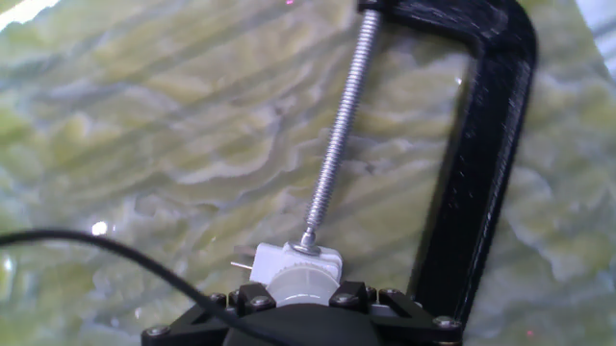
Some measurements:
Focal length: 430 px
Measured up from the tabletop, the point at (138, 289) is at 0 cm.
